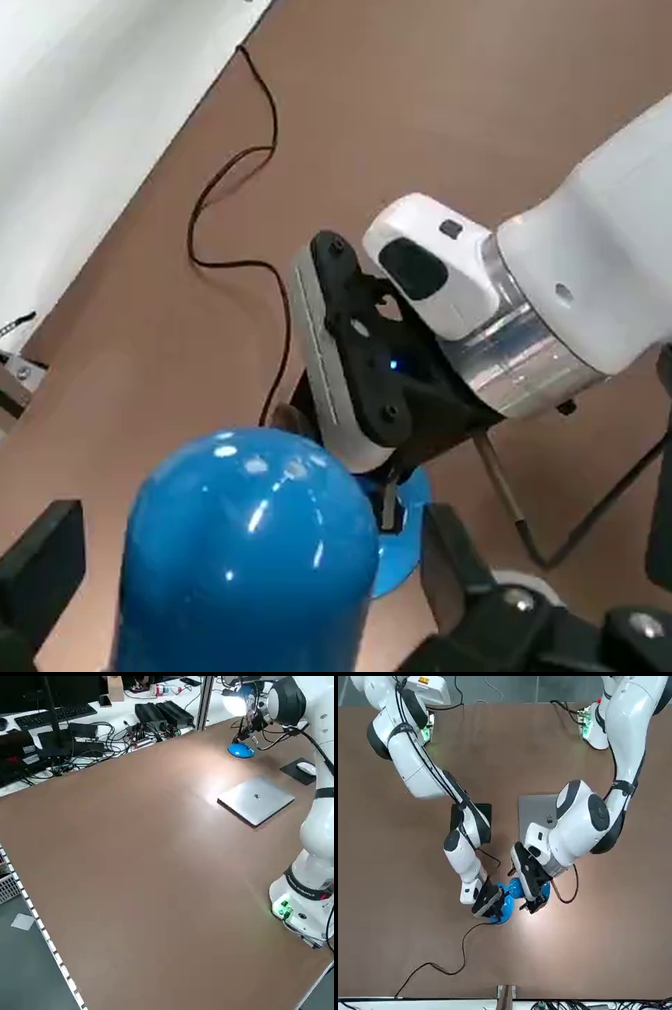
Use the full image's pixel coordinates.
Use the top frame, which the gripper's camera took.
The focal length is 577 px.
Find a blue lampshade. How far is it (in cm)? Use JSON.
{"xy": [246, 553], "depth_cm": 11.9}
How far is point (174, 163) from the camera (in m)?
0.60
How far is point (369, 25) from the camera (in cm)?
69.7
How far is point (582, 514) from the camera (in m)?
0.43
